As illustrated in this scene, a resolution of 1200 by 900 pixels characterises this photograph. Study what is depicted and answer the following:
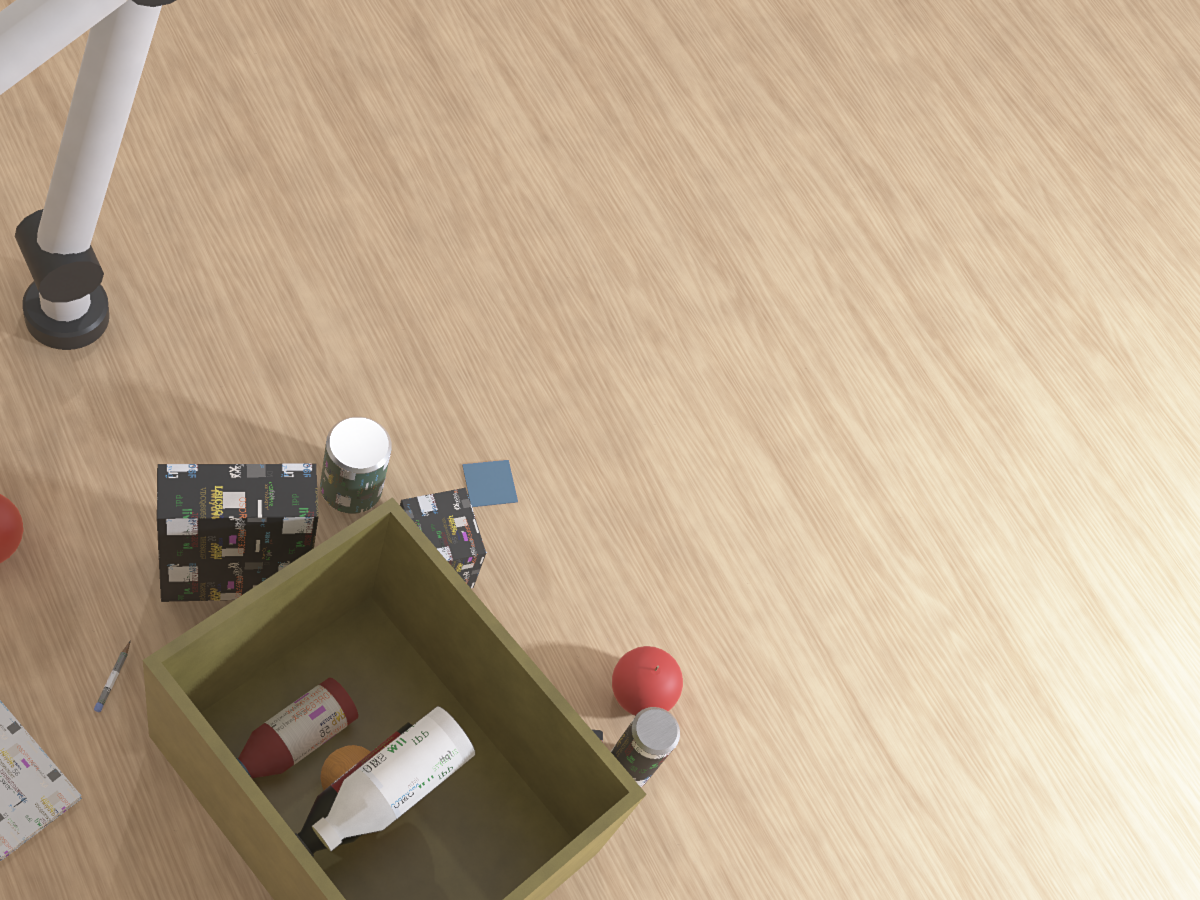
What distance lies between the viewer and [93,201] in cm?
166.2

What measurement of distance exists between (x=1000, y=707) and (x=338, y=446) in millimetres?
864

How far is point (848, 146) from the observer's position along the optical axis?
2298 millimetres

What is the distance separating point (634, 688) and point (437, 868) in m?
0.290

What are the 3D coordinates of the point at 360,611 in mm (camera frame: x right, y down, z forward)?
(-274, 185, 1761)

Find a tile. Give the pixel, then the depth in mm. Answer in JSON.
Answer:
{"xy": [490, 483], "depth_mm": 1881}

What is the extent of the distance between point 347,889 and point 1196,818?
102.7 centimetres

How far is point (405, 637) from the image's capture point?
175.5 centimetres

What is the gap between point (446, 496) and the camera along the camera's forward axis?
1751mm

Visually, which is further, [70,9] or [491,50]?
[491,50]

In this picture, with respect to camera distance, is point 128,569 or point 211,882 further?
point 128,569

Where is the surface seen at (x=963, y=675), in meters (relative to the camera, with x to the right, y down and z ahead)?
(0.449, 0.279, 1.899)

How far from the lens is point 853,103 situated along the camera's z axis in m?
2.345

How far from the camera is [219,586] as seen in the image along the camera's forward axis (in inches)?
66.90

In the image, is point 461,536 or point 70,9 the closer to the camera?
point 70,9

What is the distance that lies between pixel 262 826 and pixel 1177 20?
6.764ft

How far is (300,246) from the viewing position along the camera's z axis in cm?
199.1

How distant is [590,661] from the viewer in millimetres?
1797

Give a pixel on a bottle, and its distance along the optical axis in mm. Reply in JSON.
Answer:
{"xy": [298, 730], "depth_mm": 1622}
